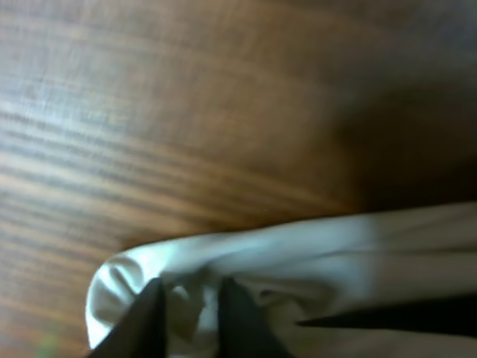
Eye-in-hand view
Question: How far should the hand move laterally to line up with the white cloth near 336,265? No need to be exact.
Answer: 0.04 m right

